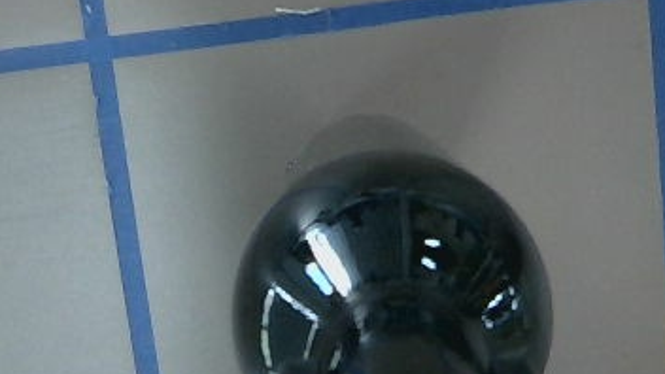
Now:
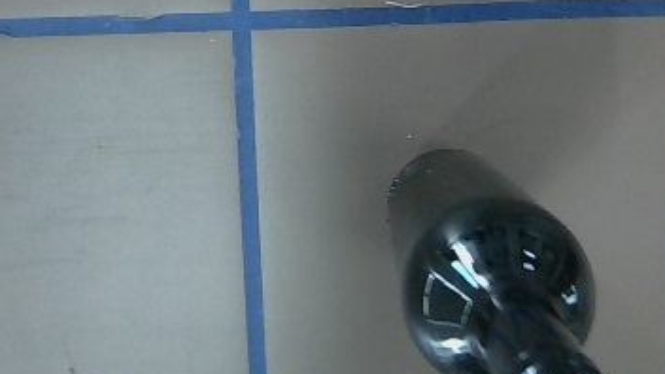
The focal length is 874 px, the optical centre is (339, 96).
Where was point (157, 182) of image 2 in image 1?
[15, 258]
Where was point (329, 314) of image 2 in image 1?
out of view
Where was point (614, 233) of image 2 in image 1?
[584, 264]
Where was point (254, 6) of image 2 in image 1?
[113, 30]
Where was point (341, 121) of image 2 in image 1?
[236, 161]
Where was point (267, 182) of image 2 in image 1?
[152, 244]
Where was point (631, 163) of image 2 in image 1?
[596, 177]
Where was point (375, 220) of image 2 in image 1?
hidden
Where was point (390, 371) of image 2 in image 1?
out of view
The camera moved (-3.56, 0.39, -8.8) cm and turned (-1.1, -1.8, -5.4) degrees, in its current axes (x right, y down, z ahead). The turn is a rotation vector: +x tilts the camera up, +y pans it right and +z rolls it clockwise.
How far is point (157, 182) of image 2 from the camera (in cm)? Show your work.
In image 1: (15, 258)
Lens distortion: small
Corrected for the turn = (15, 258) rotated by (1.1, 1.8, 5.4) degrees = (34, 210)
Parallax in x = 34 − 157 = -123 px
Pixels from centre = 34 − 339 = -305 px
Depth = (focal length × move right − pixels from centre × move ahead) ÷ parallax = (874 × (-3.56) − (-305) × (-8.8)) ÷ (-123) = (-3111.44 − 2684) ÷ (-123) = -5795.44 ÷ (-123) = 47.1 cm
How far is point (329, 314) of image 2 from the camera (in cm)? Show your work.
In image 1: out of view, so can't triangulate
Depth ≈ 48.4 cm
